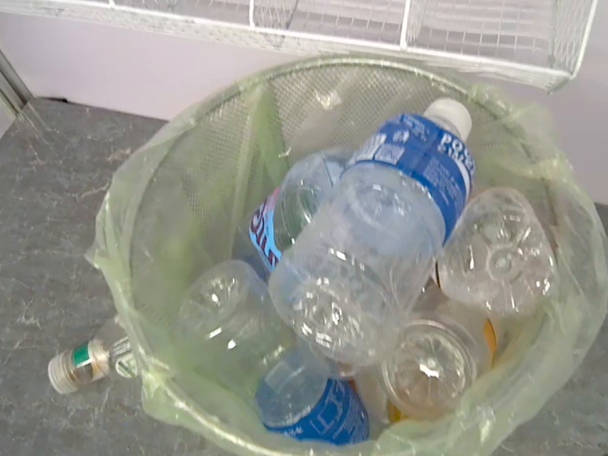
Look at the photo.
> What width must the gripper clear to close on the bottle seen at (x=347, y=282)? Give it in inches. Number only.
2.2
> Tell me the distance between the bottle seen at (x=347, y=282) and the sky-blue label seen at (x=411, y=143). Give it in inches. Number only.
3.4
> What's the z-distance of the sky-blue label seen at (x=411, y=143) from the camera? Give it in inches. Number only.
10.1
> distance camera the bottle seen at (x=347, y=282)
Give it in inches. Number only.
8.2
